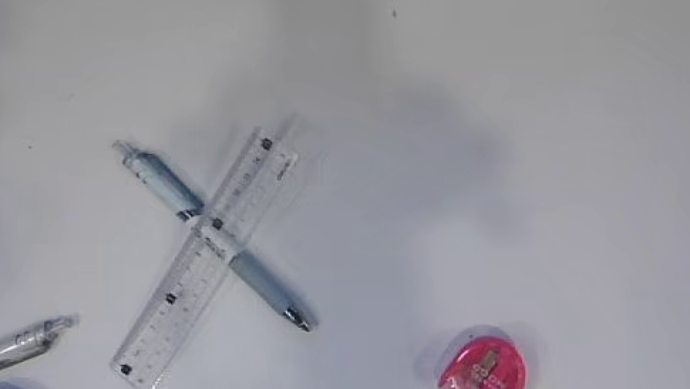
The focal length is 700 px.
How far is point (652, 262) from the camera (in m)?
0.342
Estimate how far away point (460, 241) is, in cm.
35.9
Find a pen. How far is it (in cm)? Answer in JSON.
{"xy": [145, 164], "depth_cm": 38.3}
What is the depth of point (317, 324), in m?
0.374
